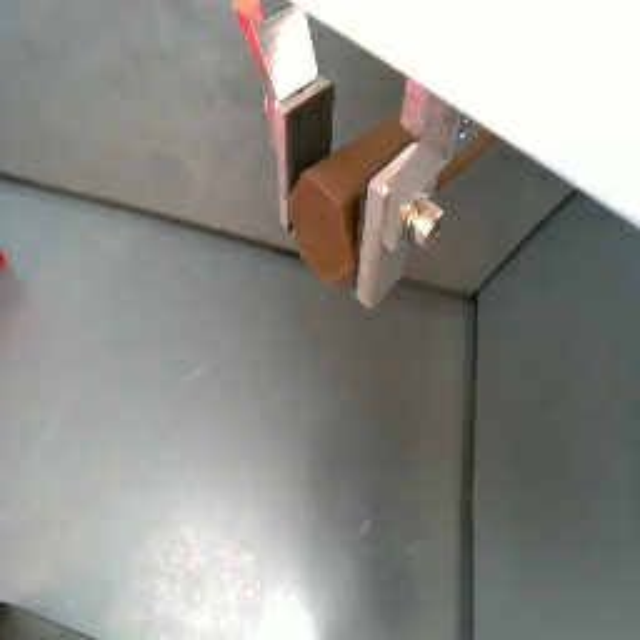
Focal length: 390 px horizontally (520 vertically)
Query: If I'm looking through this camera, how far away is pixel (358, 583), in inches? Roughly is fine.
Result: 8 inches
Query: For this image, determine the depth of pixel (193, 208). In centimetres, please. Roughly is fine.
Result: 30 centimetres
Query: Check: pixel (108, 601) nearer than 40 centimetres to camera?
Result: yes
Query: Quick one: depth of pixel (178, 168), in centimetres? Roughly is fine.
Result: 30 centimetres
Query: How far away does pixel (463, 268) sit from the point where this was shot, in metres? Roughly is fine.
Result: 0.27 metres
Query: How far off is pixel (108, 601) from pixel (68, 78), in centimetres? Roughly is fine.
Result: 29 centimetres
